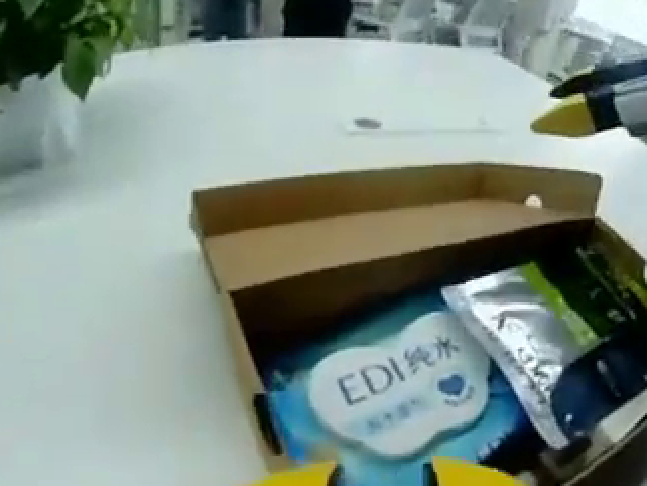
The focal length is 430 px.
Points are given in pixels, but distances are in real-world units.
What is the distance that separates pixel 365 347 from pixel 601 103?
0.748 ft

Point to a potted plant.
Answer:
[17, 17]

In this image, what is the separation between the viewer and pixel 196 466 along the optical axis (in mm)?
221

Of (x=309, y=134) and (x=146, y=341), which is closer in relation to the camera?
(x=146, y=341)

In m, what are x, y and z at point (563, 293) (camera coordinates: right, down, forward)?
(0.161, 0.032, 0.253)

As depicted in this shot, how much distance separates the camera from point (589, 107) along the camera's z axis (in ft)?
0.795

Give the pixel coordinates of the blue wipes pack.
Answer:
[390, 400]

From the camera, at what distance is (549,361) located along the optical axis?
211mm

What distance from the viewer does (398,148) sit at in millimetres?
556

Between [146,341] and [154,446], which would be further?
[146,341]

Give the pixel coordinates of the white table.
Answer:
(7, 359)

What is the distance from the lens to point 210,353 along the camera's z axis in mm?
287

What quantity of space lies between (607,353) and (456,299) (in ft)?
0.344

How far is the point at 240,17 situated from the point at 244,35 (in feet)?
0.509

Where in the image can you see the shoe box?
(406, 243)

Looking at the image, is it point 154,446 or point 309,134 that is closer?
point 154,446

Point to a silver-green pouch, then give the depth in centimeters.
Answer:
[541,359], 21.2 centimeters

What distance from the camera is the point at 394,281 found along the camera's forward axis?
0.253m

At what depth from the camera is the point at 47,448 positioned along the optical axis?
213 mm

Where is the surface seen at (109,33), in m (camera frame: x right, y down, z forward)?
(-0.288, -0.274, 0.459)

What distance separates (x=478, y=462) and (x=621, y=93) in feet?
0.824

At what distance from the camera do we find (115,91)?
69.1cm
